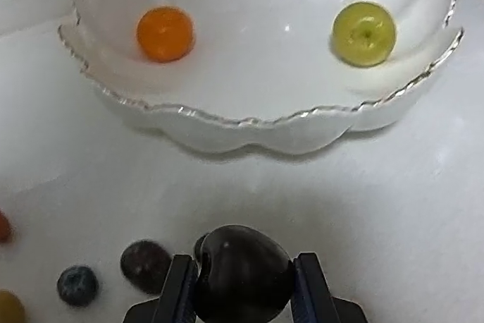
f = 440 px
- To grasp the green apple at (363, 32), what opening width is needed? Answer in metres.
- About 0.047 metres across.
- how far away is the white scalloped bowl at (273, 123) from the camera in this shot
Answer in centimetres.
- Maybe 20.0 centimetres.
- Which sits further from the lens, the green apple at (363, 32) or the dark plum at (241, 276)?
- My answer is the green apple.
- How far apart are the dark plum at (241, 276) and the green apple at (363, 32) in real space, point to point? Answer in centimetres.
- Somewhere around 23.5 centimetres.
